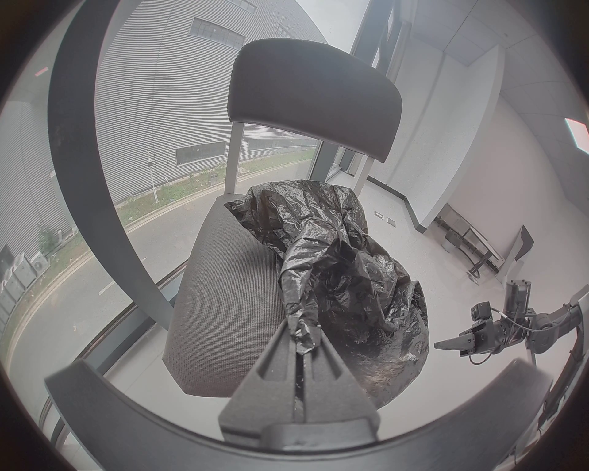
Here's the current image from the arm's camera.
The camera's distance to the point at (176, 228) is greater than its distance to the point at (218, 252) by 0.25 meters.
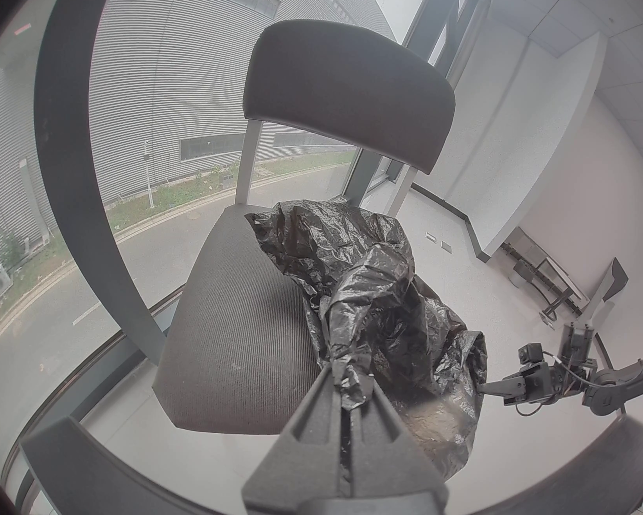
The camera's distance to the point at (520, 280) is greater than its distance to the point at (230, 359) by 1.24 meters.
